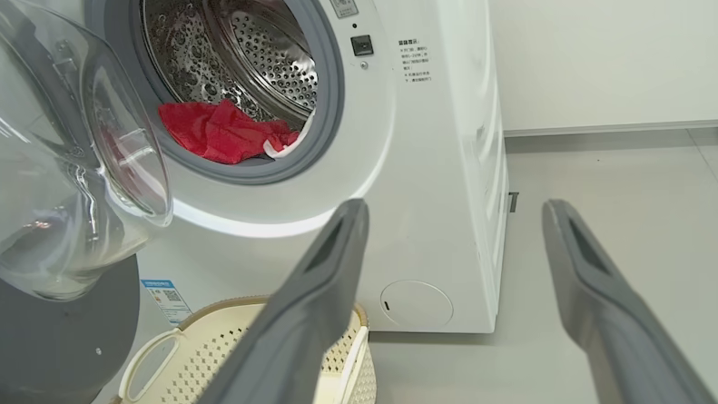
Which has the larger depth value, the spot at pixel (546, 353) or the spot at pixel (416, 48)? -> Of the spot at pixel (546, 353) and the spot at pixel (416, 48), the more distant from the viewpoint is the spot at pixel (546, 353).
Which is the more faraway one, the spot at pixel (186, 226) or the spot at pixel (535, 128)? -> Comparing the spot at pixel (535, 128) and the spot at pixel (186, 226), the more distant object is the spot at pixel (535, 128).
In this picture, how far from the camera is the spot at pixel (285, 193)? Answer in meters. -> The spot at pixel (285, 193) lies at roughly 0.629m from the camera.
